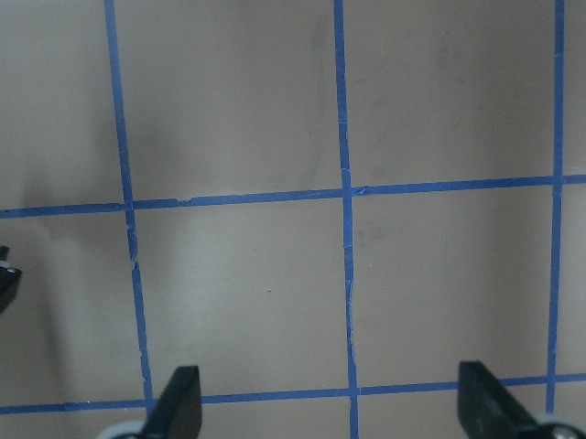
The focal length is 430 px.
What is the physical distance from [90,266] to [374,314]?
32.7 centimetres

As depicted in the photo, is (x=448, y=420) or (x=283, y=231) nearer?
(x=283, y=231)

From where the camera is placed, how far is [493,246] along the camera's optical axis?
480 millimetres

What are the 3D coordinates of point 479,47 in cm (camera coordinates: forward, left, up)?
(44.9, -19.6, 18.5)

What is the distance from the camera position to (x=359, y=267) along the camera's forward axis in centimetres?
48.2

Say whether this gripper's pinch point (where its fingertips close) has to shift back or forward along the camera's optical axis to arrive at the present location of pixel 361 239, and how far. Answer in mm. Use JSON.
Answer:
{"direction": "forward", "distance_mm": 317}

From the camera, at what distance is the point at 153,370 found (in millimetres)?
497

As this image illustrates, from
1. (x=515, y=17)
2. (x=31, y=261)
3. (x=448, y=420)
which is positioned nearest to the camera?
(x=515, y=17)

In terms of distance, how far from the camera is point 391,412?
0.507 meters

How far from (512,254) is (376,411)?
0.242 metres

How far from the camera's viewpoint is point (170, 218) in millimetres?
472

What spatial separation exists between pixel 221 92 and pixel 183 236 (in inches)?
6.40

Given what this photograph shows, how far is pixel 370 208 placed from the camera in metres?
0.473

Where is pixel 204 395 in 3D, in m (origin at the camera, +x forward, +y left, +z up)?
(0.502, 0.106, -0.206)

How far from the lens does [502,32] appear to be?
44.7 cm

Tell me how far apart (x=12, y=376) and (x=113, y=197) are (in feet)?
0.818

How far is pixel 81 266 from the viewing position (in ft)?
1.571

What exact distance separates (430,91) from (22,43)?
1.431ft

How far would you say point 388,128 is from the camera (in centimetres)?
46.1

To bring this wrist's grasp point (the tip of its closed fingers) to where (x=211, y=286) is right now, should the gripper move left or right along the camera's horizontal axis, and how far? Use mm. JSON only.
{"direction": "left", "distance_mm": 107}

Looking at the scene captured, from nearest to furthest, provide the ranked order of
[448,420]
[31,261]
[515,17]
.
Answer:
[515,17] → [31,261] → [448,420]

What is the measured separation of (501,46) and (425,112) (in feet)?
0.341

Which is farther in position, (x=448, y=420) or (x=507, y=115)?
(x=448, y=420)

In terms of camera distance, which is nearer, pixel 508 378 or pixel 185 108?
pixel 185 108

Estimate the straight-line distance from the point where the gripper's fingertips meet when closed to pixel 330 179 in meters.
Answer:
0.326

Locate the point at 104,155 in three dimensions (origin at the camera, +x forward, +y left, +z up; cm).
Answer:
(46.2, 20.6, 7.1)

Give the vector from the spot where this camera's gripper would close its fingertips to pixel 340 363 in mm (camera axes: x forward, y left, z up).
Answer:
(337, -42, -109)
